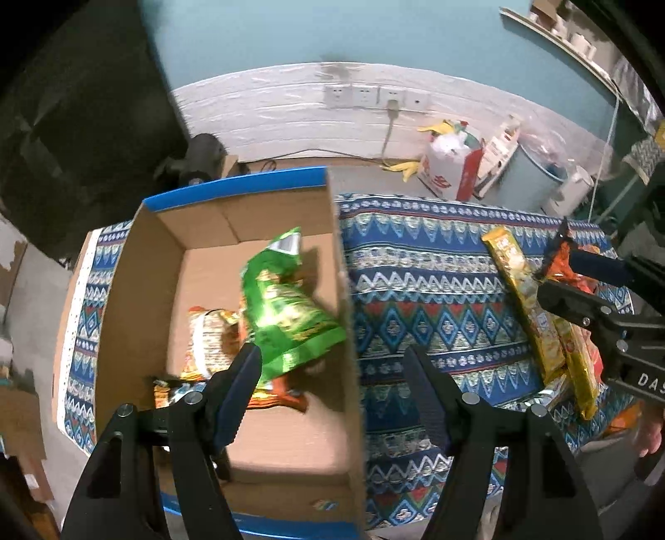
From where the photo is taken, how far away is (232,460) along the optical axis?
20.8 cm

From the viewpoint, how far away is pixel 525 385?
24.0 centimetres

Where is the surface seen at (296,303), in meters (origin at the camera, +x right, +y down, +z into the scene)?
(-0.024, 0.017, 0.179)

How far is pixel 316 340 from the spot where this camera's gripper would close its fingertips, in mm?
49

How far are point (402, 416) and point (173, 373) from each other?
0.263 m

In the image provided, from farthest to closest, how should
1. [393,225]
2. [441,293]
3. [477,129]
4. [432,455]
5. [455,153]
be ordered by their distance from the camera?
[477,129]
[455,153]
[393,225]
[441,293]
[432,455]

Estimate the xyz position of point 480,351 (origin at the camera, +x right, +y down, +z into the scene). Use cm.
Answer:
(18.1, 8.7, 26.3)

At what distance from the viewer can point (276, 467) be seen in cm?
20.8

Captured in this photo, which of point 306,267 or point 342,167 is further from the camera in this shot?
point 342,167

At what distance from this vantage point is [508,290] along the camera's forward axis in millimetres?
299

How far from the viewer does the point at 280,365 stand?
7.25 inches

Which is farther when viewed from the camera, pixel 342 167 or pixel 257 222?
pixel 342 167

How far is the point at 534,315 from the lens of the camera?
9.88 inches

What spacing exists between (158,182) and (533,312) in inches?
37.36

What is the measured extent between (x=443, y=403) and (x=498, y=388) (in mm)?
256

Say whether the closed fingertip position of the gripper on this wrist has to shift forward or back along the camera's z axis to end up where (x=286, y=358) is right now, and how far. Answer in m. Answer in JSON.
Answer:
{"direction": "forward", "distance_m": 0.052}

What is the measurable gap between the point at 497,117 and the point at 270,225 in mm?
909

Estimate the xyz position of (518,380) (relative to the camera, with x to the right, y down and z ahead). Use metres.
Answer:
(0.243, 0.130, 0.244)

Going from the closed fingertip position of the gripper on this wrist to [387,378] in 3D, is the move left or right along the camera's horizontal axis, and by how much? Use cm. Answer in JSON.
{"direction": "right", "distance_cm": 5.6}

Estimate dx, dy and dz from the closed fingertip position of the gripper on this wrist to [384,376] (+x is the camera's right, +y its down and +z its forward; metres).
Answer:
(0.054, 0.060, 0.106)

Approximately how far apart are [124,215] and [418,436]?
2.567 feet

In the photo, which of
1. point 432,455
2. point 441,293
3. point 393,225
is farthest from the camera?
point 393,225

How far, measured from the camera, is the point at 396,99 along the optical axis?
0.648 metres

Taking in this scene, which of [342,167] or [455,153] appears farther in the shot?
[342,167]

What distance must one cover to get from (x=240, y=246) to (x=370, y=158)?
29.58 inches

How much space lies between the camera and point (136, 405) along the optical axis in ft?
0.612

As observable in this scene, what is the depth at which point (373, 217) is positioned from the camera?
315mm
